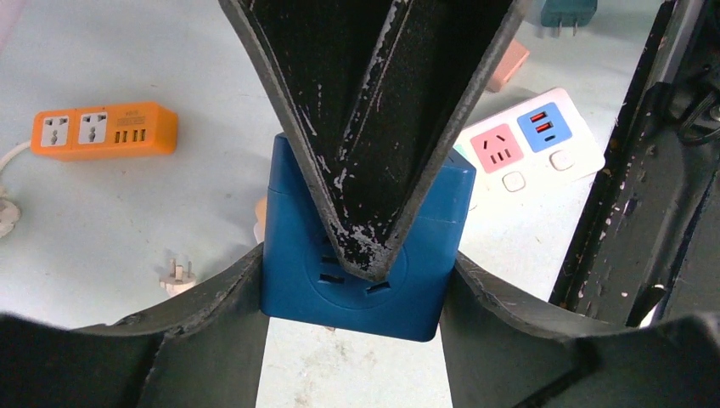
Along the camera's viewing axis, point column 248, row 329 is 10 cm out.
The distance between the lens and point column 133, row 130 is 38 cm.
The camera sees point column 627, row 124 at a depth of 32 cm.
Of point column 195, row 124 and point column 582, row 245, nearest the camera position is point column 582, row 245.
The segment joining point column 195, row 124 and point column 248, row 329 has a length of 35 cm.
